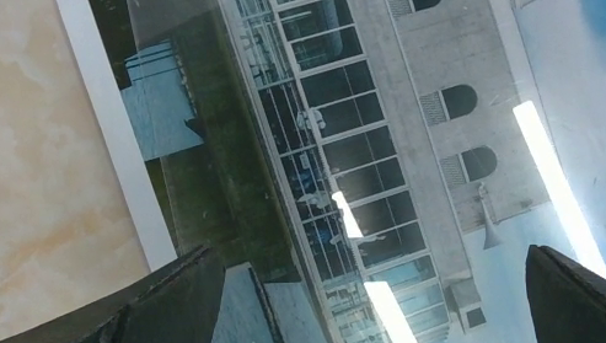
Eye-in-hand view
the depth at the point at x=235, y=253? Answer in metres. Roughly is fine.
Roughly 0.28 metres.

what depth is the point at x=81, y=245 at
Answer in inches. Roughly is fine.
Roughly 11 inches.

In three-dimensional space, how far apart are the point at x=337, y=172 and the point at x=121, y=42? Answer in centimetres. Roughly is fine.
Roughly 13 centimetres.

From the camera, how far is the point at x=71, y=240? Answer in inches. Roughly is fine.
Roughly 11 inches.

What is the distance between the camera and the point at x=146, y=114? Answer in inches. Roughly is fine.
Roughly 11 inches.

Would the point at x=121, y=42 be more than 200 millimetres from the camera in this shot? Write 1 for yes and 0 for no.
1

